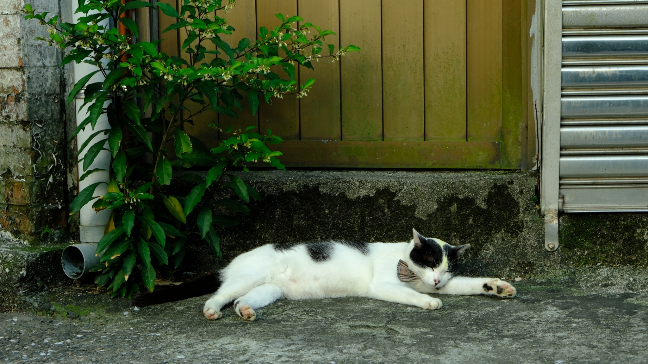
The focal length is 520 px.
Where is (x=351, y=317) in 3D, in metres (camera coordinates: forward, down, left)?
(2.42, 0.63, -0.13)

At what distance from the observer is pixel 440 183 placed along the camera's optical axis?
3023 mm

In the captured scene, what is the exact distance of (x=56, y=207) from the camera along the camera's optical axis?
2977 millimetres

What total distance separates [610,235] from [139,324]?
8.33 feet

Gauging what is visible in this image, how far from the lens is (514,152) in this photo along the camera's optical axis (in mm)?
3115

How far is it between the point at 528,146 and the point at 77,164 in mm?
2619

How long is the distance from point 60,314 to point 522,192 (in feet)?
8.35

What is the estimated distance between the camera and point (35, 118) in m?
2.87

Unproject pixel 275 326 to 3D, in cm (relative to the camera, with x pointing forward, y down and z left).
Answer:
(230, 64, 22)

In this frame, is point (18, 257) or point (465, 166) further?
point (465, 166)

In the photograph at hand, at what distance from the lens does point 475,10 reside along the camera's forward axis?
3.06 m

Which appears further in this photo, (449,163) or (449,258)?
(449,163)

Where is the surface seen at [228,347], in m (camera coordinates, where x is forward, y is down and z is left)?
(2.06, 0.65, 0.38)

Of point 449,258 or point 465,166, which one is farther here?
point 465,166

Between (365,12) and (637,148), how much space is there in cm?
171

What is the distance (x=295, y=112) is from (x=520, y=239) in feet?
5.05

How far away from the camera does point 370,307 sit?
256cm

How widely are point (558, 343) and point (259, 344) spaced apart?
1.17 metres

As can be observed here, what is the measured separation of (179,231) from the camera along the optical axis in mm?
2779

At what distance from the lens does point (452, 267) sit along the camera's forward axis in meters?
2.74

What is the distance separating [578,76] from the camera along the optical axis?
284cm
